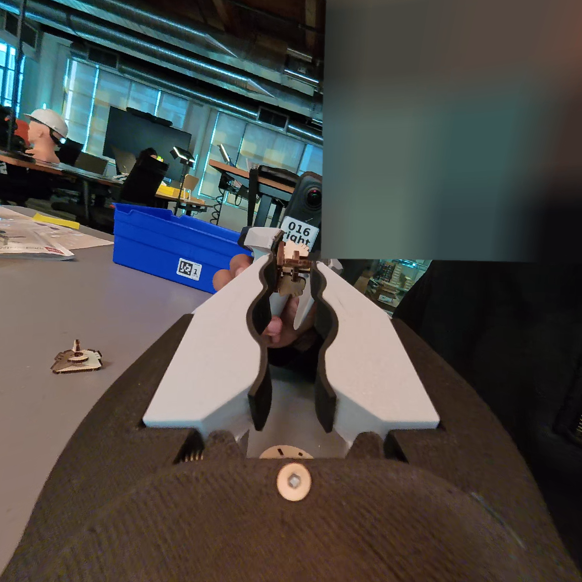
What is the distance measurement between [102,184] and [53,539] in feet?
10.010

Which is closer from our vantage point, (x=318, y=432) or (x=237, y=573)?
(x=237, y=573)

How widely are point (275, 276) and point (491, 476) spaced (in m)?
0.095

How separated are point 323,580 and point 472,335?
271 mm

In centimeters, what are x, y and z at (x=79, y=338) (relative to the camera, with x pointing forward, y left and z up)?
(28.0, 20.1, -4.4)

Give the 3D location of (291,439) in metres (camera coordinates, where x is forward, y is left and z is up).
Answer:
(0.238, -0.001, -0.122)

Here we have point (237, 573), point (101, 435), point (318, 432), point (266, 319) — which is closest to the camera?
point (237, 573)

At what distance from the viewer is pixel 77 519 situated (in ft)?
0.165

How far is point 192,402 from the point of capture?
69 mm

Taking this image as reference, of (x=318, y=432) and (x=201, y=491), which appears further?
(x=318, y=432)

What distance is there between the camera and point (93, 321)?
1.027 feet

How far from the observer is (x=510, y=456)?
5.7 cm

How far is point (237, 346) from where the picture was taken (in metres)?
0.083

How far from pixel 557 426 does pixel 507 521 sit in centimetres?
19.1

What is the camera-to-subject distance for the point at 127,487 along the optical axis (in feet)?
0.178

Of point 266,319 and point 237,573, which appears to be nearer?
point 237,573

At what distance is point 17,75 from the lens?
5.545 ft

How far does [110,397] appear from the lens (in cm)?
7.0

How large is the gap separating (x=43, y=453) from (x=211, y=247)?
0.363 metres

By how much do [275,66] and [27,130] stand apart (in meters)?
3.301

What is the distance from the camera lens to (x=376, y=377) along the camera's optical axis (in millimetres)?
73

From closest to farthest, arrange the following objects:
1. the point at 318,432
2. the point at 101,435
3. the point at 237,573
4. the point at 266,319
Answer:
the point at 237,573, the point at 101,435, the point at 266,319, the point at 318,432

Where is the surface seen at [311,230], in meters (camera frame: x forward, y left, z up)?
(0.303, -0.022, 0.065)
